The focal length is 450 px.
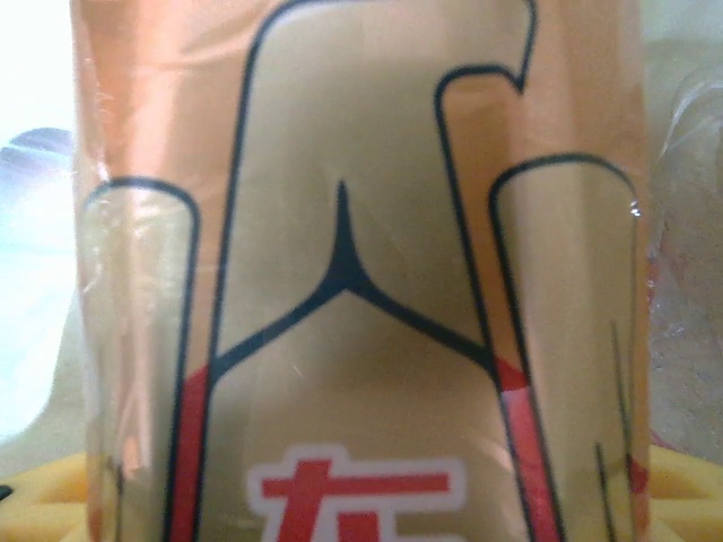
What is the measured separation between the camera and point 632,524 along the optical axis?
2.16 inches

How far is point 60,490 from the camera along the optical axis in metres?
0.064

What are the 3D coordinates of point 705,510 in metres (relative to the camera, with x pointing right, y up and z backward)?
(0.044, -0.030, -0.057)

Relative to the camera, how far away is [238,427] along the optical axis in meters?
0.055

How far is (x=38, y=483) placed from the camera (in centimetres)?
6.5

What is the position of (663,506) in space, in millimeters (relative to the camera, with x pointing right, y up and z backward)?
(40, -31, -59)

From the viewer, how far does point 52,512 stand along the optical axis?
0.058 m

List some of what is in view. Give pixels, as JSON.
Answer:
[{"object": "orange-label bottle", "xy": [362, 282]}]

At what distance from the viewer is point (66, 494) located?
0.065 metres

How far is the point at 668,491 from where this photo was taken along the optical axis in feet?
0.220

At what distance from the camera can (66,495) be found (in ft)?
0.213
